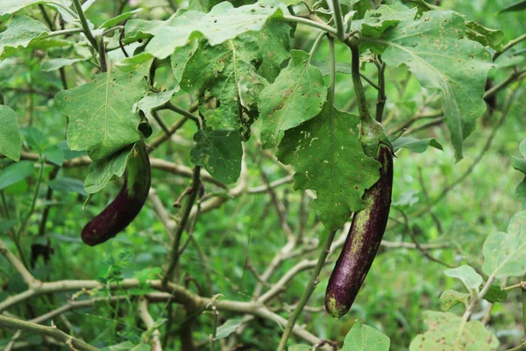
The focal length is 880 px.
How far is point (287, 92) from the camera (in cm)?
89.2
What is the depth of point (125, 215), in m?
1.049
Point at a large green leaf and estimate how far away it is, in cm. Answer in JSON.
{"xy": [443, 67], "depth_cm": 85.1}
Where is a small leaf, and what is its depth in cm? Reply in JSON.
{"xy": [218, 154], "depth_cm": 100.7}
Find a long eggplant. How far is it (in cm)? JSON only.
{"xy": [362, 240], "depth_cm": 91.5}
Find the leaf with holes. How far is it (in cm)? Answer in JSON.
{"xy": [330, 163], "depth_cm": 90.6}
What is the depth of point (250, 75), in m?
0.915
